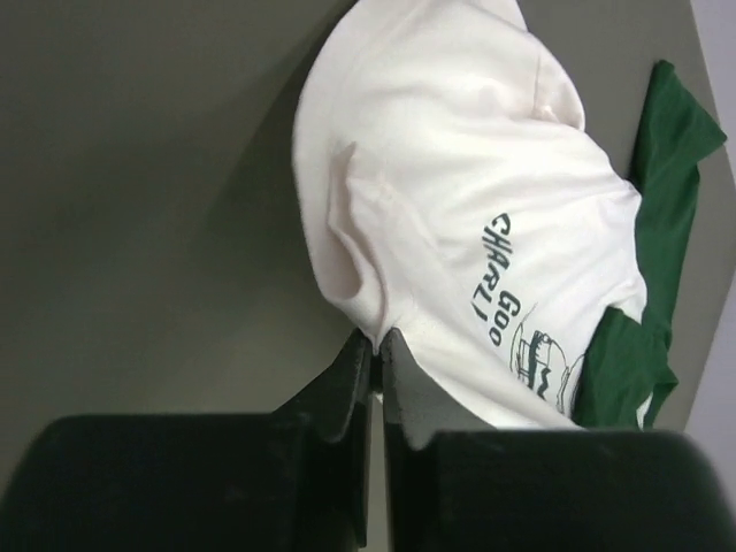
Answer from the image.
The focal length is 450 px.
**Tell me which of the spot at (710, 298) and the spot at (100, 27) is more distant from the lens. Tell me briefly.**
The spot at (710, 298) is further away.

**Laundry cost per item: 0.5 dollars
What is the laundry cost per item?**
0.5 dollars

**Is the spot at (70, 219) further back in the scene than the cloth near (460, 207)? (yes/no)**
No.

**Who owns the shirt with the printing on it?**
The photo doesn't show who owns it, so I can't tell.

**Along the viewing direction, how far away is the spot at (220, 89)? Tell me briefly.**
The spot at (220, 89) sits about 20.3 centimeters away.

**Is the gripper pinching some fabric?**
Yes, the gripper is holding a fold of fabric between its tips.

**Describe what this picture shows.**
A black gripper pinches a white garment with dark lettering and a cartoon drawing, with a green cloth lying beside it on a grey surface.

